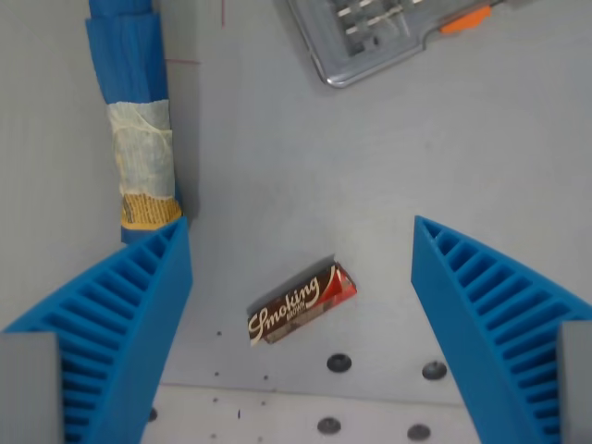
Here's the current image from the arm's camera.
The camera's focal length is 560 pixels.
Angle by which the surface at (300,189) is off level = 0 degrees
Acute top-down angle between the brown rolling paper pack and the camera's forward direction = 54 degrees
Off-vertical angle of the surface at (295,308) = 20 degrees
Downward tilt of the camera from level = 65 degrees
